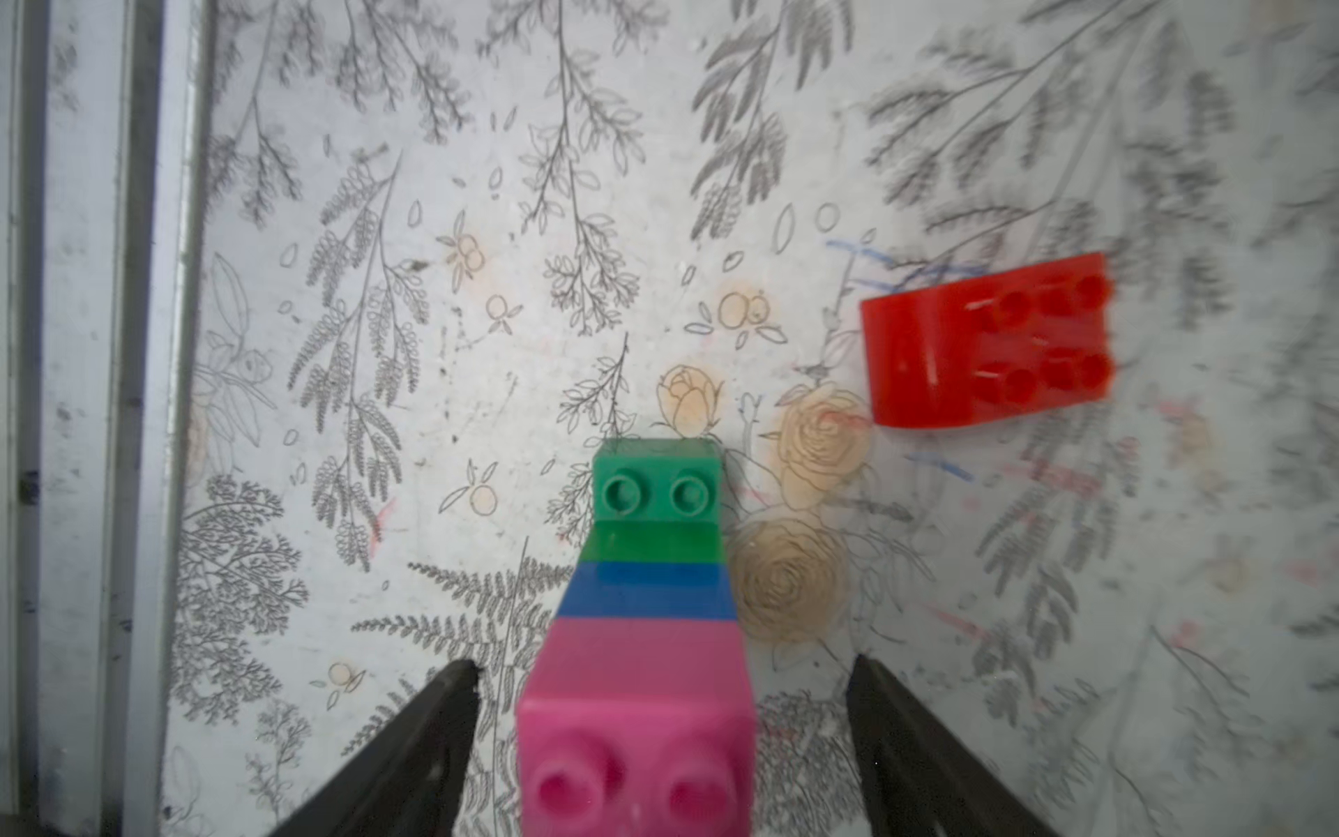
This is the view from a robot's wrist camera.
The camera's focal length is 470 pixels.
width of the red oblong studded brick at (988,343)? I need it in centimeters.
Something like 3.1 centimeters.
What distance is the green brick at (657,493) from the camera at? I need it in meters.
Its depth is about 0.113 meters.
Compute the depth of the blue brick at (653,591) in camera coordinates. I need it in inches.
Somewhere near 3.4 inches.
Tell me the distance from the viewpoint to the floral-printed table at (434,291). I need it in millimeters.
Estimated at 128 millimeters.
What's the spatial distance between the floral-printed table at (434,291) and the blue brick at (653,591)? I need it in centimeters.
Roughly 9.6 centimeters in a straight line.
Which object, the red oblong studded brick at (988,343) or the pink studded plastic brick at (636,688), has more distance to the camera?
The red oblong studded brick is more distant.
